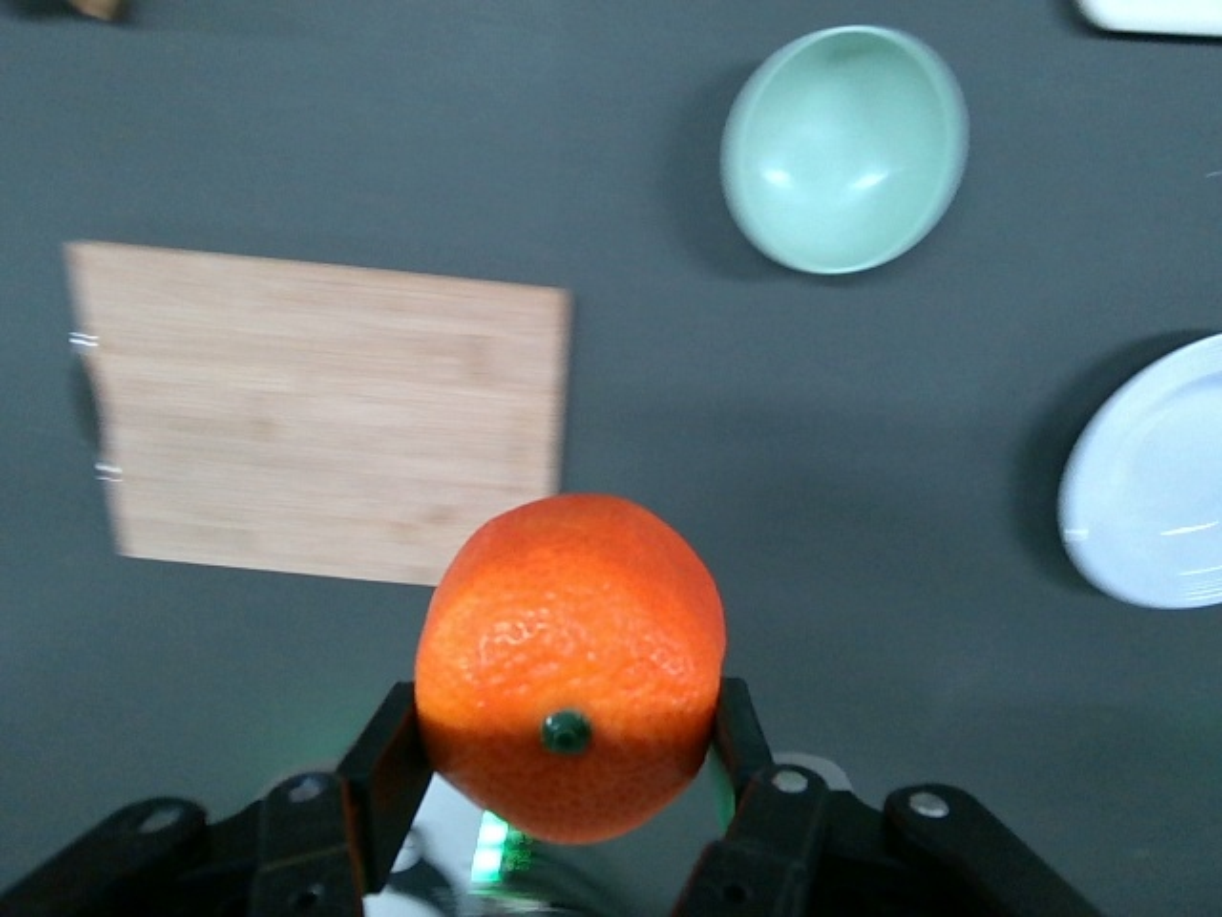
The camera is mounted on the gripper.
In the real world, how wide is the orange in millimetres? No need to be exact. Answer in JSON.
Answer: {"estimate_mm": 57}
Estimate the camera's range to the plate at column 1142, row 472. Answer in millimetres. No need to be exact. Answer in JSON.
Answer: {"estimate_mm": 537}
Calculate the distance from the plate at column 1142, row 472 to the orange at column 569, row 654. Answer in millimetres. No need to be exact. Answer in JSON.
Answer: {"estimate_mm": 565}
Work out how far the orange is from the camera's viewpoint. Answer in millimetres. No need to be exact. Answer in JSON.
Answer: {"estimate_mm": 132}
